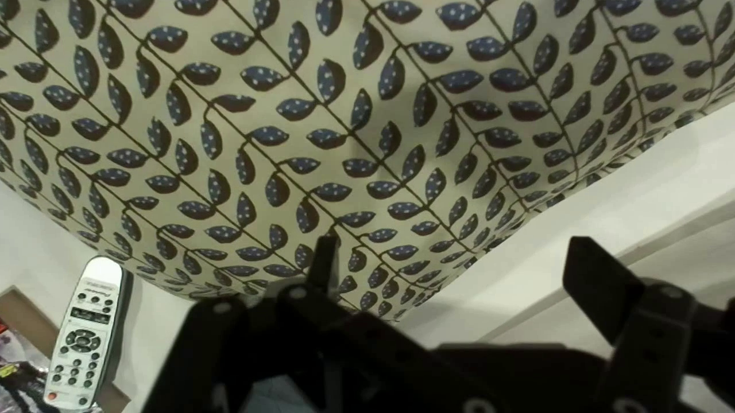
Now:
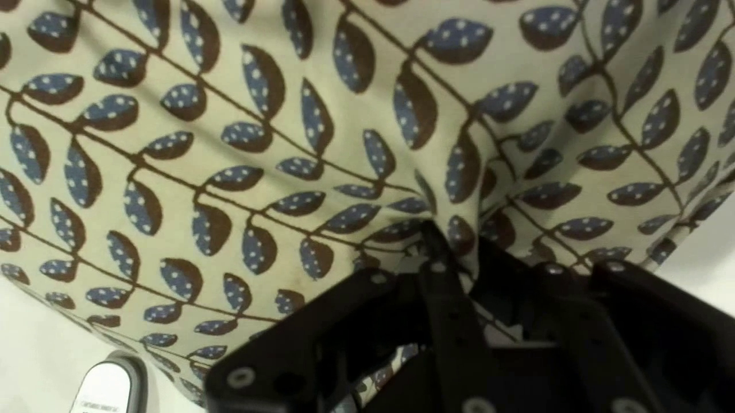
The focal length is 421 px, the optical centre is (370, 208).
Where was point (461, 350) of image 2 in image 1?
on the gripper
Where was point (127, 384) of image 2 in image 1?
[119, 272]
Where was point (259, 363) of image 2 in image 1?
on the gripper
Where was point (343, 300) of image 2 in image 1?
on the gripper
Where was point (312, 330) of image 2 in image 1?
on the gripper
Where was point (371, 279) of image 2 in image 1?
on the gripper
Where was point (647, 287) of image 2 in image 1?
on the gripper
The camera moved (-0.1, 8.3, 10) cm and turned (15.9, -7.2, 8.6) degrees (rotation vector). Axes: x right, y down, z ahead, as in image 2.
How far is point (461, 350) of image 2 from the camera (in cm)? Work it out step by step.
In image 1: it moves with the camera, so can't triangulate
Estimated depth ≈ 8.5 cm
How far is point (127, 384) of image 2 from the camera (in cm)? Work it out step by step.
In image 1: (119, 272)
Lens distortion: small
Corrected for the turn = (119, 272) rotated by (-15.9, 7.2, -8.6) degrees = (188, 427)
Shift in x = 188 − 127 = 61 px
Pixels from centre = 188 − 370 = -182 px
Depth = (focal length × move right − pixels from centre × move ahead) ÷ shift = (421 × (-0.1) − (-182) × 10) ÷ 61 = (-42.1 − (-1820)) ÷ 61 = 1777.9 ÷ 61 = 29.1 cm
